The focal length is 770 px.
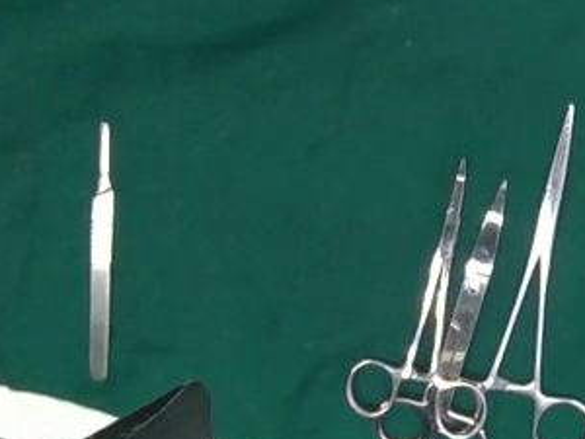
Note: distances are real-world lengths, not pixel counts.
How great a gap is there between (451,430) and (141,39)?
21.7 centimetres

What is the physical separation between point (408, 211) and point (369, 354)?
6.9 centimetres

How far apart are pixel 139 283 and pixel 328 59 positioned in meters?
0.137

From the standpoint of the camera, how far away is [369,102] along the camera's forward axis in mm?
325

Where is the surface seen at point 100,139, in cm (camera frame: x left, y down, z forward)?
(8.3, -3.4, 36.2)

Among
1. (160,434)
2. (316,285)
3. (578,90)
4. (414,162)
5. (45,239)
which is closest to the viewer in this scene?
(160,434)

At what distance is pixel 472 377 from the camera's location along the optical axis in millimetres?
337

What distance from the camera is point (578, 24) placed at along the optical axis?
0.963 feet

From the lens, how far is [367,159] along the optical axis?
1.084 ft

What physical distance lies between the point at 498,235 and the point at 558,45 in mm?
80

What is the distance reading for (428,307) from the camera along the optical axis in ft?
1.097

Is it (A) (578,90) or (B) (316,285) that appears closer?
(A) (578,90)

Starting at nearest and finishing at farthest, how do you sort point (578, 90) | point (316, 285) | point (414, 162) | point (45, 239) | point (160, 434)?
point (160, 434) → point (578, 90) → point (414, 162) → point (316, 285) → point (45, 239)

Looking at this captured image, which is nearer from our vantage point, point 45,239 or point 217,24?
point 217,24

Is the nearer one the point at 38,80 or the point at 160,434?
the point at 160,434

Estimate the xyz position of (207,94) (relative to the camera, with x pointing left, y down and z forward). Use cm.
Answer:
(3.5, -5.2, 34.3)

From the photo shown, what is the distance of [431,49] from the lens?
312 millimetres

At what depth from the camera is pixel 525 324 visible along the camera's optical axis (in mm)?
325

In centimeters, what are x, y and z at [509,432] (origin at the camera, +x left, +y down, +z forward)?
(-10.0, 9.8, 33.7)

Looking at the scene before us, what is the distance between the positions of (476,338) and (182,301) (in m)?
0.138

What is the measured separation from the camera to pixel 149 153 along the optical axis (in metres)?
0.358

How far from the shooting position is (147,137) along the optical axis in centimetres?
35.6

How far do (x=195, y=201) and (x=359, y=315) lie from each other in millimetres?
89
